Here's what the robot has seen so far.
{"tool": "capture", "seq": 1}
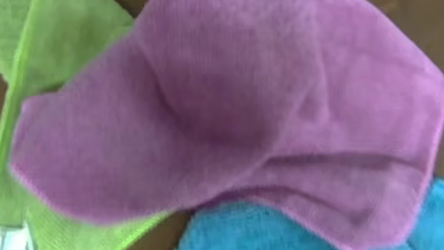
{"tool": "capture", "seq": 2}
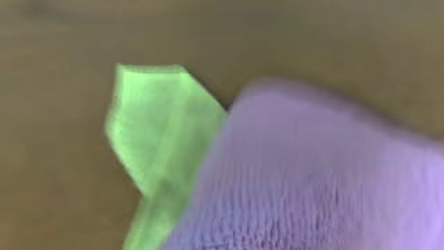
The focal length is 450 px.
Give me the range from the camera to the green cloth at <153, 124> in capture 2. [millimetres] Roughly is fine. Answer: 326mm.
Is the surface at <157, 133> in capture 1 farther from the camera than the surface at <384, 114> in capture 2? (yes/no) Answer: No.
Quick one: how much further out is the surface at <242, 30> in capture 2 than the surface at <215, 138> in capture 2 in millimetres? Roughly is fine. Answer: 79mm.
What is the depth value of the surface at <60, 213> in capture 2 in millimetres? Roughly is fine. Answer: 301mm.
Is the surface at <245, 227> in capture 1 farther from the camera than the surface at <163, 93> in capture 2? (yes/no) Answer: No.
